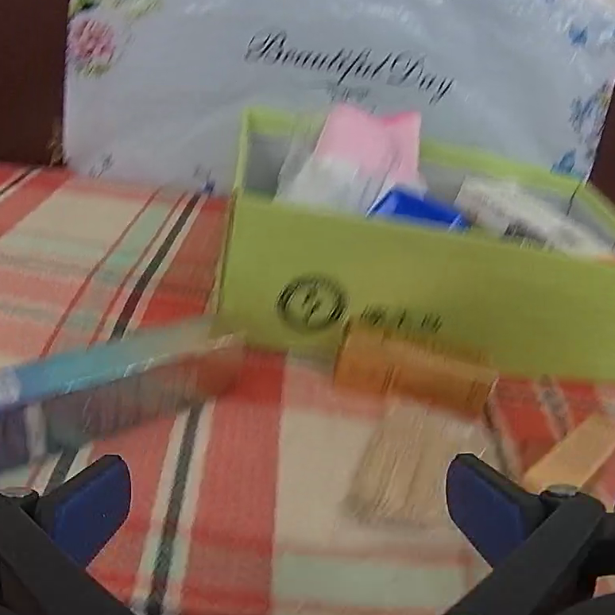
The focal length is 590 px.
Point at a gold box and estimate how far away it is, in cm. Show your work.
Location: (411, 372)
Opposite edges: (338, 353), (491, 391)
Size in pixels = √((491 - 338)² + (391 - 353)²) = 158 px
Actual size ≈ 8.1 cm
Distance = focal length · actual size / size in pixels = 590 · 8.1 / 158 = 30.2 cm
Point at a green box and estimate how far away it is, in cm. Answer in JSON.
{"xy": [446, 288], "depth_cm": 29.7}
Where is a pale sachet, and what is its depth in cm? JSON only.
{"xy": [395, 467], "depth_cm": 25.9}
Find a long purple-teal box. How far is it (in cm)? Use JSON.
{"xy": [81, 396], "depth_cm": 22.2}
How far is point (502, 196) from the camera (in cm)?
39.4
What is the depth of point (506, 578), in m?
0.070
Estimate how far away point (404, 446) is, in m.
0.271
